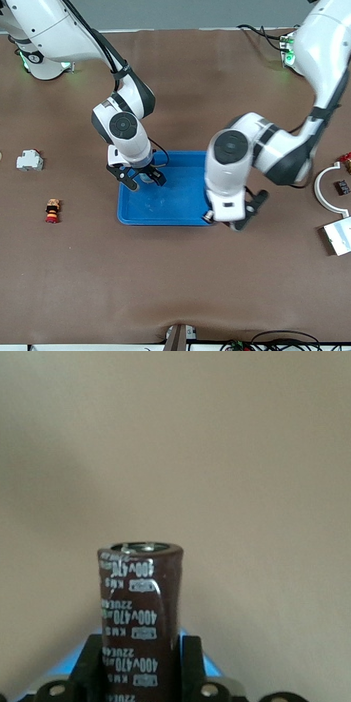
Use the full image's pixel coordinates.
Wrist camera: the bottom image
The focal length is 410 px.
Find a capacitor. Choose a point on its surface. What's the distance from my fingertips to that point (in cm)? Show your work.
Where the fingertips would meet: pixel (143, 673), depth ≈ 16.4 cm
Capacitor: pixel (139, 625), depth ≈ 12.9 cm
Ahead = object depth - fingertip depth = 12.9 - 16.4 = -3.5 cm
Right of the fingertips ≈ 0.1 cm
Down from the fingertips ≈ -2.9 cm
Straight-line distance = √(ahead² + right² + down²) = √((-3.5)² + 0.1² + (-2.9)²) = 4.5 cm
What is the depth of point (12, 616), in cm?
30.9
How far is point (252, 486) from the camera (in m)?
0.315
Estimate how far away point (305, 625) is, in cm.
32.2
